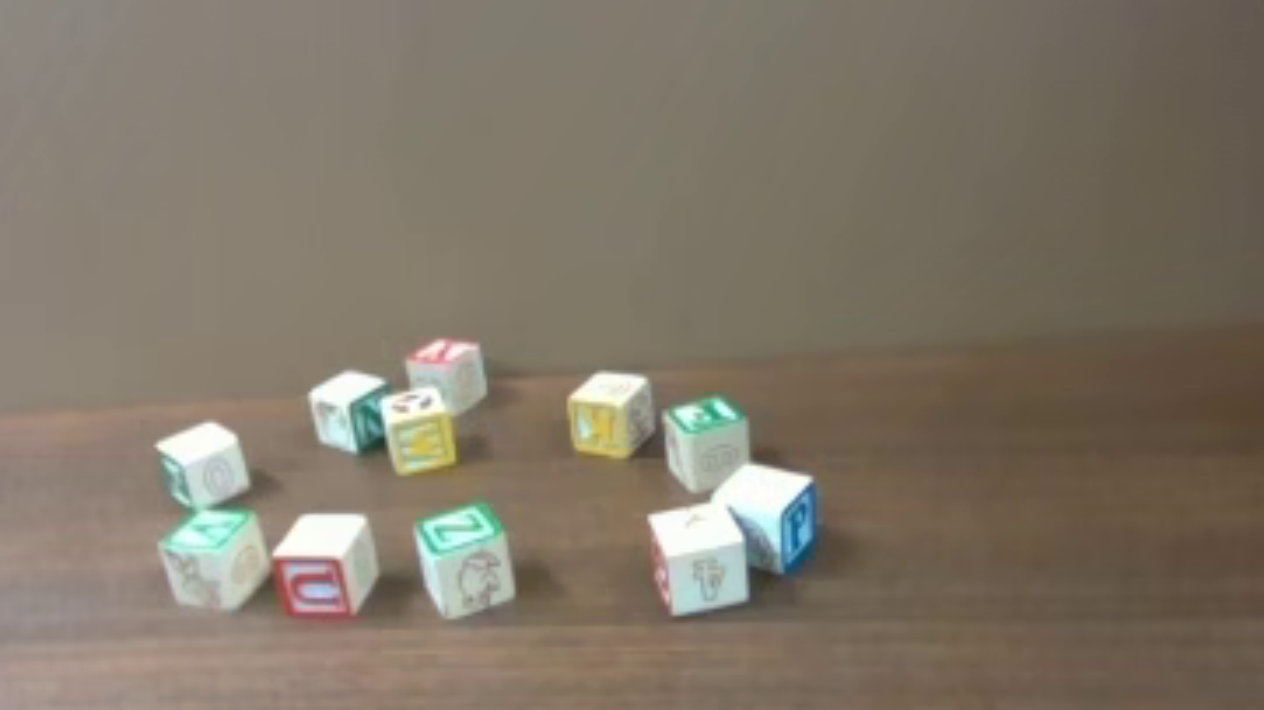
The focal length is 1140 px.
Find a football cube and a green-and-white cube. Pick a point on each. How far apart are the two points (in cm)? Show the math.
Football cube: at (695, 533), depth ≈ 42.3 cm
Green-and-white cube: at (460, 533), depth ≈ 44.2 cm
Gap across the image ≈ 8.9 cm
Depth gap = 44.2 - 42.3 = 1.9 cm
Distance = √(gap across the image² + depth gap²) = √(8.9² + 1.9²) = 9.1 cm
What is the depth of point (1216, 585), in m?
0.41
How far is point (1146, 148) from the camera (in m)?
0.57
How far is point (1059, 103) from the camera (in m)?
0.56
